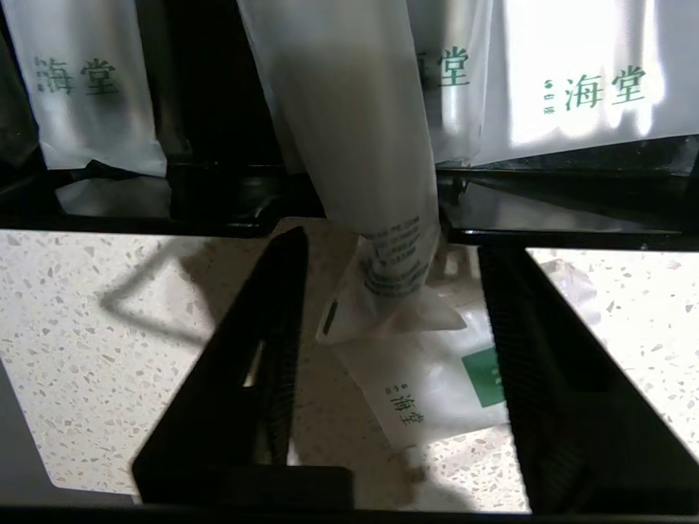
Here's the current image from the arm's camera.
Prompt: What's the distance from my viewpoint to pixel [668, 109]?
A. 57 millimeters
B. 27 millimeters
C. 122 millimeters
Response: C

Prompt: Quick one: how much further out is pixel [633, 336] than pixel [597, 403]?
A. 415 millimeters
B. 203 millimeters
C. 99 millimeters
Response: C

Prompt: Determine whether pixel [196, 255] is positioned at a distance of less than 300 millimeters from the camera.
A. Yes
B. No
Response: A

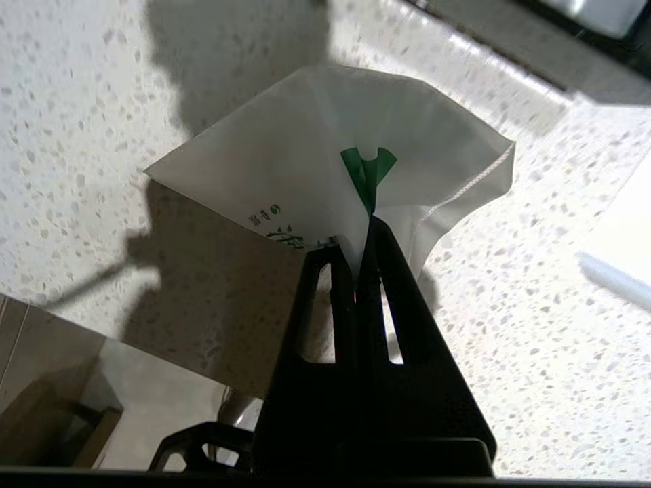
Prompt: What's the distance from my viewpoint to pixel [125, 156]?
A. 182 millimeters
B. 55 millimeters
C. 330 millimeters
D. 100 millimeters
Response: A

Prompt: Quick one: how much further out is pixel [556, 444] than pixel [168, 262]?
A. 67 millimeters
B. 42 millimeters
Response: B

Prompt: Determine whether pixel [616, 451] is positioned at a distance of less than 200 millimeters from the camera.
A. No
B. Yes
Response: A

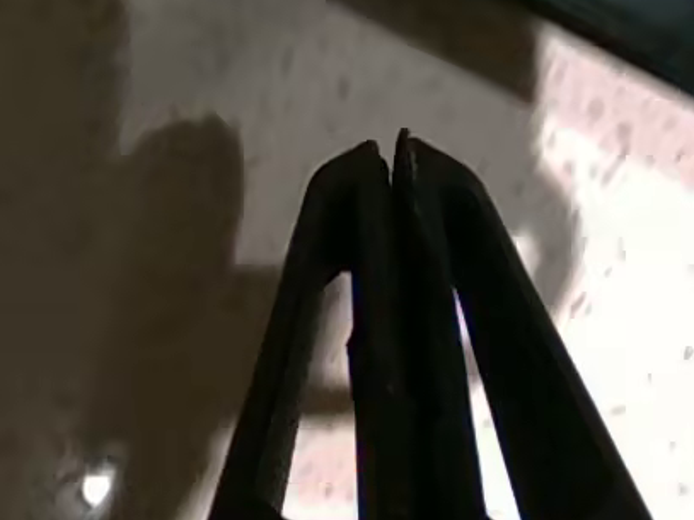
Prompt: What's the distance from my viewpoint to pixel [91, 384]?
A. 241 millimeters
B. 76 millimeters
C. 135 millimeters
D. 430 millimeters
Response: A

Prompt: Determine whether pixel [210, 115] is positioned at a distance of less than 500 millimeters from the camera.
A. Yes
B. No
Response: A

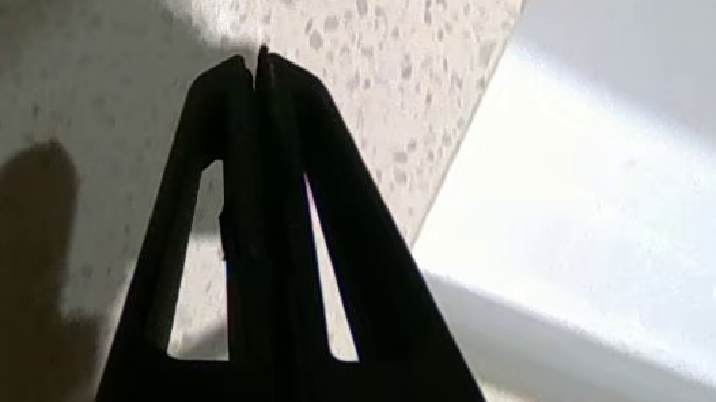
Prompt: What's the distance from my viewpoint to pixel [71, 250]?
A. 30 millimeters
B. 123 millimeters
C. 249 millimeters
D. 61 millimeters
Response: C

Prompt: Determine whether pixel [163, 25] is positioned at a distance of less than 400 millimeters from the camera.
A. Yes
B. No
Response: A

